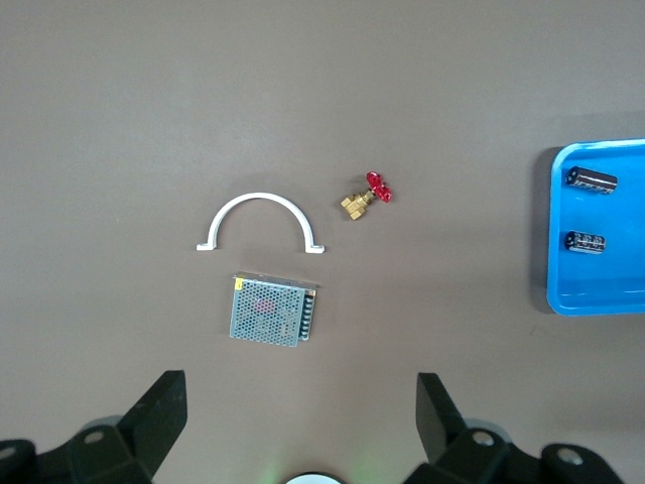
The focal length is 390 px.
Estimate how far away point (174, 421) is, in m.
0.141
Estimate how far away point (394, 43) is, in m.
0.576
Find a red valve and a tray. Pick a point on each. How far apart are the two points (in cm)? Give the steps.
Red valve: at (375, 180), depth ≈ 57.2 cm
Tray: at (588, 284), depth ≈ 62.4 cm
Gap in the image plane ≈ 38.4 cm
Depth gap = 62.4 - 57.2 = 5.2 cm
Straight-line distance = √(gap in the image plane² + depth gap²) = √(38.4² + 5.2²) = 38.8 cm
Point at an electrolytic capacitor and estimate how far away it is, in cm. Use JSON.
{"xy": [586, 178], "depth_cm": 56.4}
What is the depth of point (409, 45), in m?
0.575
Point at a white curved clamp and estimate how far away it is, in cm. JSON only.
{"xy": [309, 247], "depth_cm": 60.7}
